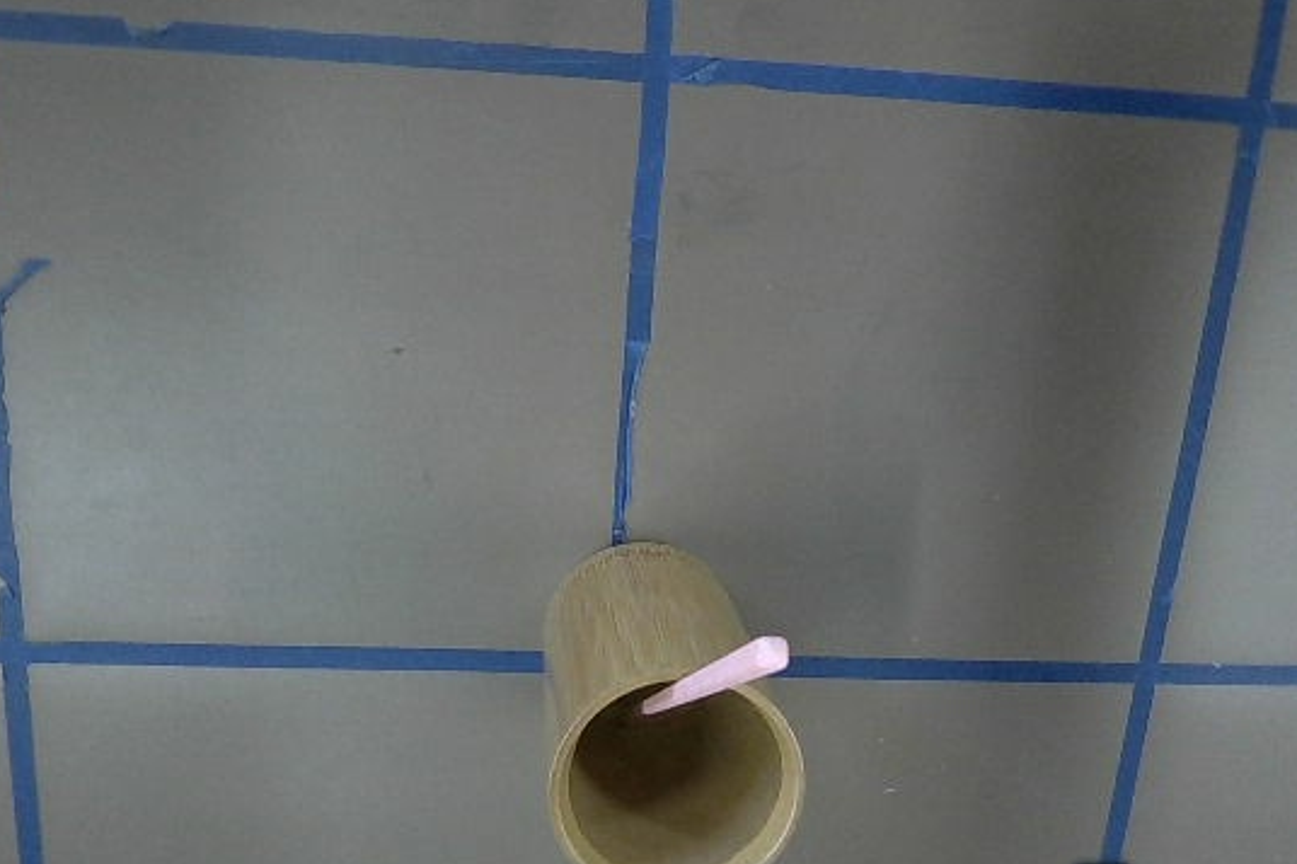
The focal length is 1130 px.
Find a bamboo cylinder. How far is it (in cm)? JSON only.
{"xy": [676, 802], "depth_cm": 41.2}
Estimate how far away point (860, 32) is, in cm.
41.6
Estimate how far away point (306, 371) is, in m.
0.433
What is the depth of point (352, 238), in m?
0.421
